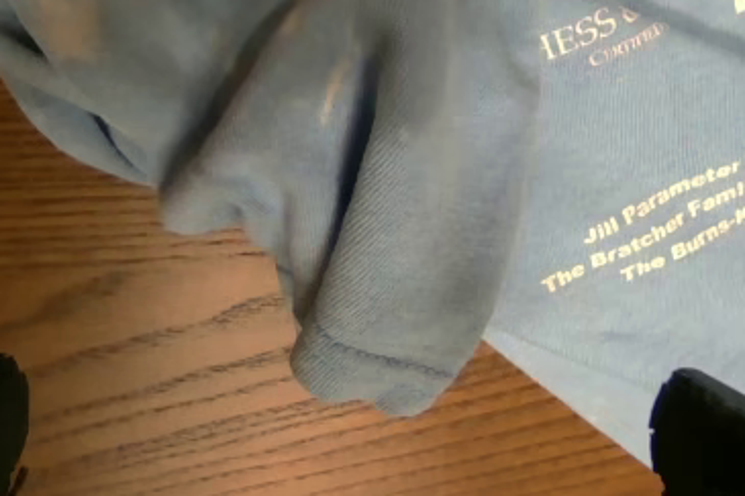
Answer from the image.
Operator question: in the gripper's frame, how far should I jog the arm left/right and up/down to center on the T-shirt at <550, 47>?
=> 4.8 cm to the right, then 2.8 cm up.
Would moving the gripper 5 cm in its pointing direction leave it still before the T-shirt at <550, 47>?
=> Yes.
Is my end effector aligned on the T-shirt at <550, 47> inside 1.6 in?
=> No.
